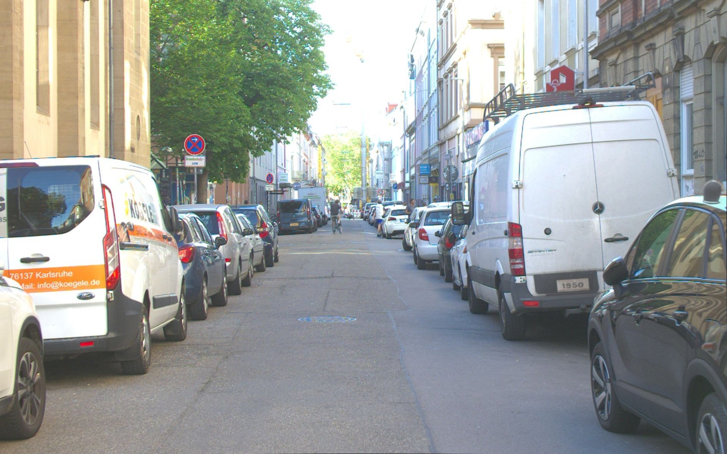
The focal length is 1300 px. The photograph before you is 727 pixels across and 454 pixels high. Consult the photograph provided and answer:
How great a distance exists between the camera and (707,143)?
2107 centimetres

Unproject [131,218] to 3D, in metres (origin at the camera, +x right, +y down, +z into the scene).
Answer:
(-1.96, -0.03, 11.06)

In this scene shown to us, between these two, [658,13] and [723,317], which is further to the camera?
[658,13]

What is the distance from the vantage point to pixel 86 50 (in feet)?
100

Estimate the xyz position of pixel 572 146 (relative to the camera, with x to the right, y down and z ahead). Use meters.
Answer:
(2.27, -0.81, 13.94)

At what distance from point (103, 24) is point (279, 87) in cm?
1846

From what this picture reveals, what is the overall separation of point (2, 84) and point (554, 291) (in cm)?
1426

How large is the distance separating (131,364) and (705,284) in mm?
6387

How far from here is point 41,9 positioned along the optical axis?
2787 centimetres

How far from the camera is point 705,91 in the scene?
839 inches

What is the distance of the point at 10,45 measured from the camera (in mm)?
24566

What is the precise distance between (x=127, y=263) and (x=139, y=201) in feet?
2.94

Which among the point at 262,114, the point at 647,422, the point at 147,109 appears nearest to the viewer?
the point at 647,422

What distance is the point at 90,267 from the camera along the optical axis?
35.2 feet

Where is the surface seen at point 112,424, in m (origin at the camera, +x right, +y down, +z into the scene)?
(-1.73, 1.40, 9.02)

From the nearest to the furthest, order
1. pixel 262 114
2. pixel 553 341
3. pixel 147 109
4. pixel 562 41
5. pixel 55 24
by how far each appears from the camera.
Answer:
1. pixel 553 341
2. pixel 55 24
3. pixel 562 41
4. pixel 147 109
5. pixel 262 114

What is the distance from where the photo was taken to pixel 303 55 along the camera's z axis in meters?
54.6

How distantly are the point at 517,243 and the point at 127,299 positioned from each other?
4.88 m

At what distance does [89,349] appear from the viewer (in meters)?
10.5

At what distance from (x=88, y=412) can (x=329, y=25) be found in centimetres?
4721

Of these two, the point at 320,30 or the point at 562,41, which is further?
the point at 320,30

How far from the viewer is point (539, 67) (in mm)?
40667

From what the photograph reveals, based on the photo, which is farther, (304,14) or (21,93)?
(304,14)
